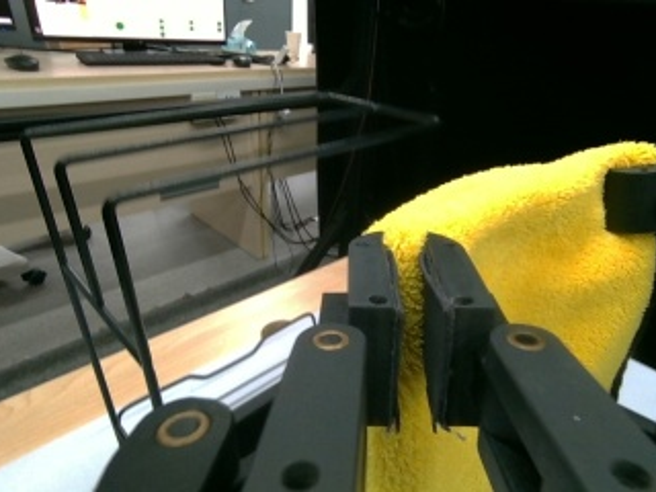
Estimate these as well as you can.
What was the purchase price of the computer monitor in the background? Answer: The photo cannot show that.
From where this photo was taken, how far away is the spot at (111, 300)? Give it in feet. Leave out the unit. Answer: 5.2
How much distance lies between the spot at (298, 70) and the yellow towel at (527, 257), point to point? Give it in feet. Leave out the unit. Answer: 5.2
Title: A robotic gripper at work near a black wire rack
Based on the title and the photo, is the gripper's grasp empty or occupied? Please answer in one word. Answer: Occupied
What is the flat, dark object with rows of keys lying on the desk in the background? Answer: A computer keyboard.
